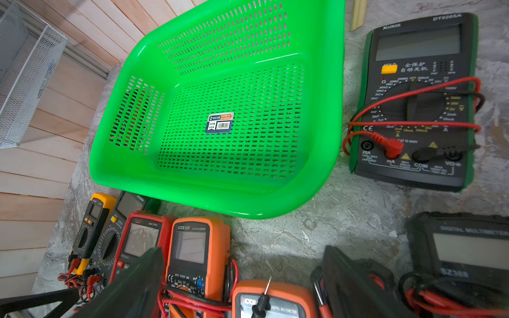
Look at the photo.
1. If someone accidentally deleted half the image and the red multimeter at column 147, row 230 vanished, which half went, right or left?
Left
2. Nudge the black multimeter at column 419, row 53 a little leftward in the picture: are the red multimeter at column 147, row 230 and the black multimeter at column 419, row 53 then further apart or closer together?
Closer together
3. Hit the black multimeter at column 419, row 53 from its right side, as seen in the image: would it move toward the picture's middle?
Yes
